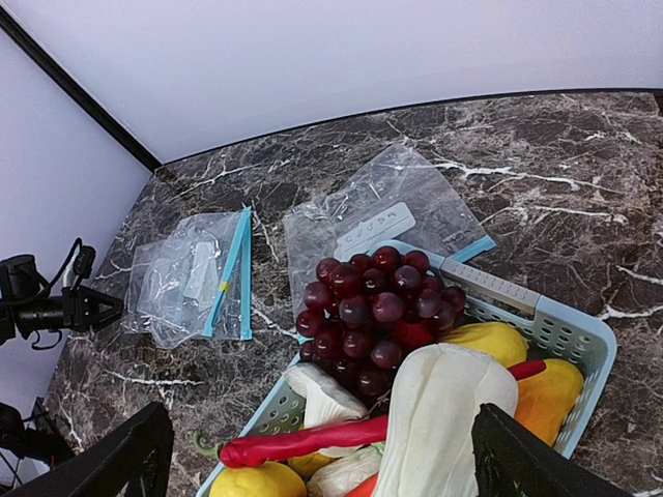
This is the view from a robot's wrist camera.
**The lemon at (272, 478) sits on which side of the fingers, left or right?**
left

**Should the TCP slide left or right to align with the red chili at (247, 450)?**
left

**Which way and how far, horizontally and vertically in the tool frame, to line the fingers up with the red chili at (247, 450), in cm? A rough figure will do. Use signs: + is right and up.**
-6, -15

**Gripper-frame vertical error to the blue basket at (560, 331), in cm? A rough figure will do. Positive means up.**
-5

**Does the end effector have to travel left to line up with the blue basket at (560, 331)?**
Nope

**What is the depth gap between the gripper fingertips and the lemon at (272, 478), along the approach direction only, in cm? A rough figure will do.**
7

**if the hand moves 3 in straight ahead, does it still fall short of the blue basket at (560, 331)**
Yep

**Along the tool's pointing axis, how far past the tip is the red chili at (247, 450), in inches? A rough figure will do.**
3

